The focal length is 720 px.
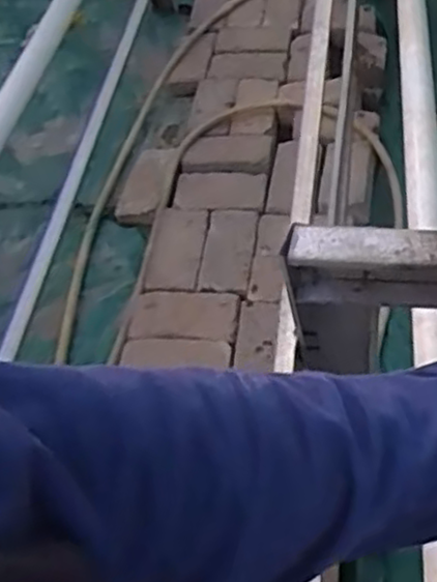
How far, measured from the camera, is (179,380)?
334 mm

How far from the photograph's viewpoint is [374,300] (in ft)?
2.16

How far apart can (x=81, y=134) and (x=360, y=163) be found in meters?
0.80

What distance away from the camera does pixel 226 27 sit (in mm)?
2137

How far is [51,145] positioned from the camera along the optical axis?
2.07 metres

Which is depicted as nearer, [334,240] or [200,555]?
[200,555]

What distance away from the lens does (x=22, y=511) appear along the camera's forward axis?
0.907ft

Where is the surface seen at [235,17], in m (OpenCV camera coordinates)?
(0.045, -0.837, 2.135)

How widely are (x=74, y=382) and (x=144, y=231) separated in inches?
59.06

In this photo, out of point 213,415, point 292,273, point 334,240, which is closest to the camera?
point 213,415

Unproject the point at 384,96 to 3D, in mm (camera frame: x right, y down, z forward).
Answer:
(441, -516, 1850)

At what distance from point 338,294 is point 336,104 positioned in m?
1.19

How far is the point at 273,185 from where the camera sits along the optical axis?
5.592ft

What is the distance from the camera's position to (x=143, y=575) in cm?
33.0

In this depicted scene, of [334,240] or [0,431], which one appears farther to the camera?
[334,240]

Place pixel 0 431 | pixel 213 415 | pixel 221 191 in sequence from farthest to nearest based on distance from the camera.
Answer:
pixel 221 191 > pixel 213 415 > pixel 0 431

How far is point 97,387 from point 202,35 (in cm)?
198.3

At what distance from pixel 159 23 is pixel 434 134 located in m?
1.19

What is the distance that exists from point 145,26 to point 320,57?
4.445ft

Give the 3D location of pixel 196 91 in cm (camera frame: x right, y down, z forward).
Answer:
(-6.6, -56.5, 202.3)

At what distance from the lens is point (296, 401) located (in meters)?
0.35

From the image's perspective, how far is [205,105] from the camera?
75.69 inches
